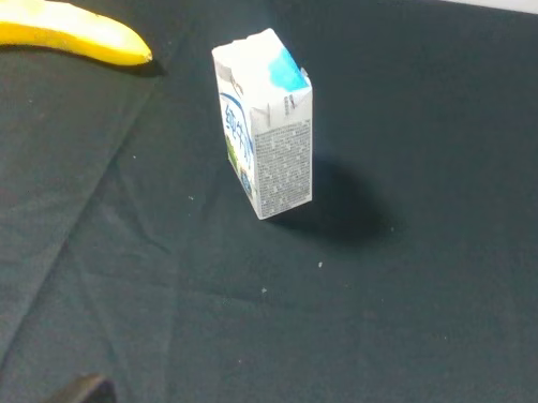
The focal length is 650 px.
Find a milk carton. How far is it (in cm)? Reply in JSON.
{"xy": [263, 122], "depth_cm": 38.7}
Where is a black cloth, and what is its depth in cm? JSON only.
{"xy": [493, 295], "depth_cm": 44.3}
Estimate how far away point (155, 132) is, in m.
0.51
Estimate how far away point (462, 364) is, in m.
0.41
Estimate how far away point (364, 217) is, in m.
0.48
